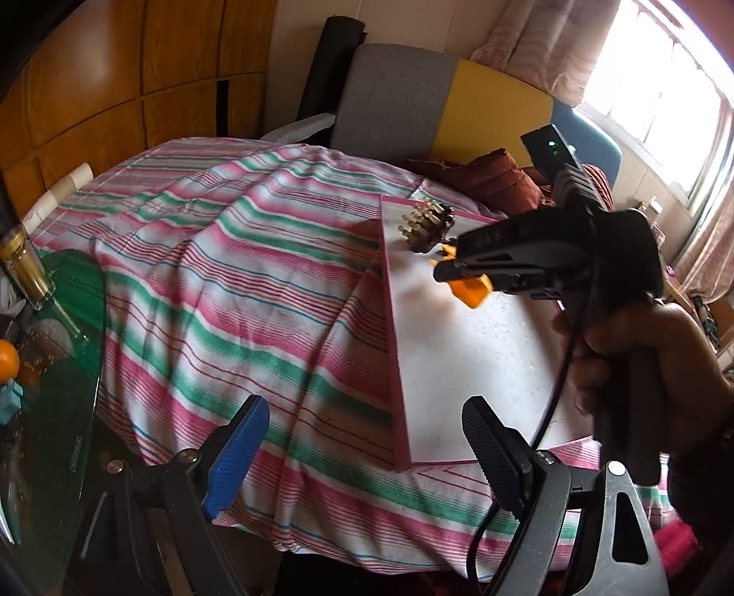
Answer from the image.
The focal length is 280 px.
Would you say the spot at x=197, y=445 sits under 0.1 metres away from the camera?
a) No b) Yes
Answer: a) No
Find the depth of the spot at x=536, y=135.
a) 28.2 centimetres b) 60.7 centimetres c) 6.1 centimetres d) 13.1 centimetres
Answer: d) 13.1 centimetres
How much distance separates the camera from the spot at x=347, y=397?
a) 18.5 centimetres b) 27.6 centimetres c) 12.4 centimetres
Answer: a) 18.5 centimetres
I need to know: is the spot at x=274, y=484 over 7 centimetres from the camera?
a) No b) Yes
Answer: b) Yes
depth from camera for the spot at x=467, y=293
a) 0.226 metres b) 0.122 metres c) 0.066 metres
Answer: a) 0.226 metres
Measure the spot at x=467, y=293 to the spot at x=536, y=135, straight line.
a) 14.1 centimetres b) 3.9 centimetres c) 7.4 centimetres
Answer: a) 14.1 centimetres
